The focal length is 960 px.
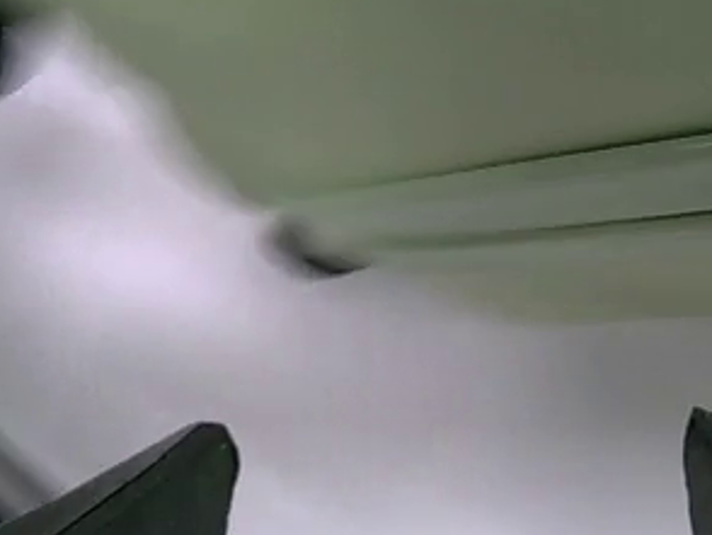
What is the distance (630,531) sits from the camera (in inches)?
10.00

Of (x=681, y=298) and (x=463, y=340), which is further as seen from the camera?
(x=463, y=340)

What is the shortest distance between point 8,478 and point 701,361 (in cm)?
27.1

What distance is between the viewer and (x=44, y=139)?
46.3cm

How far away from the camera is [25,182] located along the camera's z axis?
45.8 centimetres

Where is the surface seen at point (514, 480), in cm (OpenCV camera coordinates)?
(4.7, 6.3, 27.8)

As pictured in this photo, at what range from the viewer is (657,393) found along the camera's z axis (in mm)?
265

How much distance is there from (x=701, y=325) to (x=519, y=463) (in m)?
0.07

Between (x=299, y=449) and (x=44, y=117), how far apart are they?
0.23 m

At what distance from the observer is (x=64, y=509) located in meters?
0.11

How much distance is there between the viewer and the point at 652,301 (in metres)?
0.26

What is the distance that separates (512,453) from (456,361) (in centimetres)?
3.7

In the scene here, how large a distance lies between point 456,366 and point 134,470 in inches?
7.45

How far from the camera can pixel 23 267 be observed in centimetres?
43.5

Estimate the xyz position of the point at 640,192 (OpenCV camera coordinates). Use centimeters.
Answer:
(5.4, -1.4, 17.6)

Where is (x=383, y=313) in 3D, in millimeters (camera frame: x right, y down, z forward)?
(10, 16, 326)

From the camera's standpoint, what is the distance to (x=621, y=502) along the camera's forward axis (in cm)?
25.9

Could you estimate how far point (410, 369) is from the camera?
31.2 centimetres

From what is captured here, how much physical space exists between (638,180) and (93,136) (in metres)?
0.32
